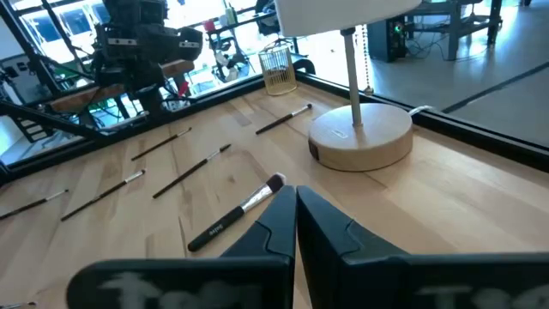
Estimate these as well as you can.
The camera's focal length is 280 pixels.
Q: How far forward must the end effector still travel before its fingertips come level with the makeup brush at (220,224)? Give it in cm.
A: About 17.3 cm, forward only.
Q: Teleop question: on the wrist feed, do I drive up or down to aim at the makeup brush at (220,224)?
A: Down, in its own frame.
Q: If you want to line up with the makeup brush at (220,224), is it a left or a right move?
A: I'm going with left.
